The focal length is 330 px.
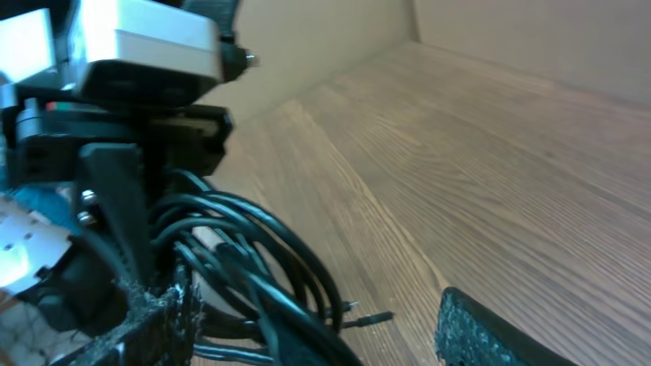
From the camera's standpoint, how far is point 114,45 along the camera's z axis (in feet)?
0.32

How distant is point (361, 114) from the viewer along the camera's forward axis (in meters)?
0.73

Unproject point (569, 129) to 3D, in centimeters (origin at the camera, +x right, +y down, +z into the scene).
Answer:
(35.9, -7.5, 47.5)

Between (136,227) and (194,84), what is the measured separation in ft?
0.22

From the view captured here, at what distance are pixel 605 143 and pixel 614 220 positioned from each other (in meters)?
0.14

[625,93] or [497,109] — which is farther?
[497,109]

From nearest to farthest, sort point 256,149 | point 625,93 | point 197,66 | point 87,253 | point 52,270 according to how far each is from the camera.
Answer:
point 197,66 < point 52,270 < point 87,253 < point 625,93 < point 256,149

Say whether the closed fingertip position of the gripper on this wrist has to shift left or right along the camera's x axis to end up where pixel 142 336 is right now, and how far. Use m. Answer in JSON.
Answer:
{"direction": "left", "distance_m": 0.035}

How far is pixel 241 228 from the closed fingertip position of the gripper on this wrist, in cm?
4.4

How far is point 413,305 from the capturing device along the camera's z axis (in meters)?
0.36

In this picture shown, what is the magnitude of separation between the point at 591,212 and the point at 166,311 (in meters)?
0.44

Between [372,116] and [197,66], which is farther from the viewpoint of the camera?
[372,116]

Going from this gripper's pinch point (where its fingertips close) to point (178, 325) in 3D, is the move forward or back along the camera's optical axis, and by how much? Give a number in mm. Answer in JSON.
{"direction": "back", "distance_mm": 19}

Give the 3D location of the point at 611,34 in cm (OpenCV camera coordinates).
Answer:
(40.1, -20.4, 45.3)

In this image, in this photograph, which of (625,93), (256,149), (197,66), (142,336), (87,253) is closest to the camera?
(142,336)

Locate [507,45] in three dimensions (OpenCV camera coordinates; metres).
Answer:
(0.358, -0.264, 0.635)

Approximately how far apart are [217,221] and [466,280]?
0.32 meters

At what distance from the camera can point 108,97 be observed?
13.0 centimetres

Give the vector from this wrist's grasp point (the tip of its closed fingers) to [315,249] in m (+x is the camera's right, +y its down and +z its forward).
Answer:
(-0.009, 0.062, 0.375)

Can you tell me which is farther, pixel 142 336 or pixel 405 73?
pixel 405 73

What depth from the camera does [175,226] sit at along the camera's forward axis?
0.455ft

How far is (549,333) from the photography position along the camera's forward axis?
0.29m

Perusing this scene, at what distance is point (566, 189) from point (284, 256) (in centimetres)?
41.9

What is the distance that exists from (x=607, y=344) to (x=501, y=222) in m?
0.15

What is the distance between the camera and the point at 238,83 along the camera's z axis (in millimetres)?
888

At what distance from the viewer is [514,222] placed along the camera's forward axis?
1.283ft

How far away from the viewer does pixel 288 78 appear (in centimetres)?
92.4
